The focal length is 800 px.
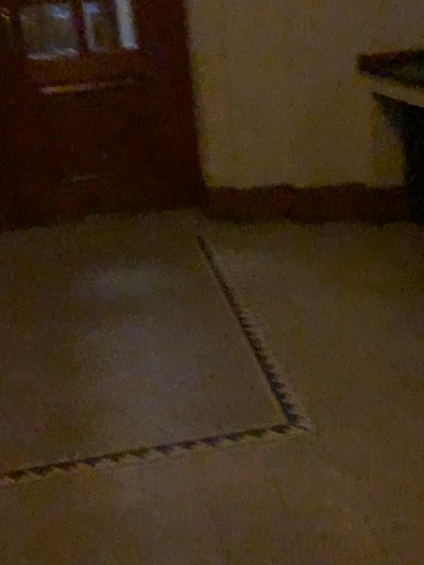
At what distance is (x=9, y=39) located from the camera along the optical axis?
493 centimetres

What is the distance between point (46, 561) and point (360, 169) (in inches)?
126

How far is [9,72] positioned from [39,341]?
217cm

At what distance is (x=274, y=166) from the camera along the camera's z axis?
4894 millimetres

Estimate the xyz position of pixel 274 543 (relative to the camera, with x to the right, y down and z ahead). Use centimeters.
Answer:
(17, 71, 216)

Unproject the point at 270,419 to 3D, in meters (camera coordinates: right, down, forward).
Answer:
(0.20, 0.48, 2.77)

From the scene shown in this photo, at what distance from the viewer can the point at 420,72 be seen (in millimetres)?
4343

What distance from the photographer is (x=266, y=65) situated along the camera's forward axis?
471 cm

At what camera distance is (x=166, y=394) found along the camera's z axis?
3023mm

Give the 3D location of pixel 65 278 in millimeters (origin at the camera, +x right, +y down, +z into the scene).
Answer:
(-798, -24, 4345)

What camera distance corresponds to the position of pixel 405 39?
4.51 metres

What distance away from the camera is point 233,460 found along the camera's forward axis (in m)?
2.57

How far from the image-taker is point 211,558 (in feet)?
6.98

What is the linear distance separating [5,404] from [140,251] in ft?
5.80

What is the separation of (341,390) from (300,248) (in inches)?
65.3

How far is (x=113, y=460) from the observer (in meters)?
2.62
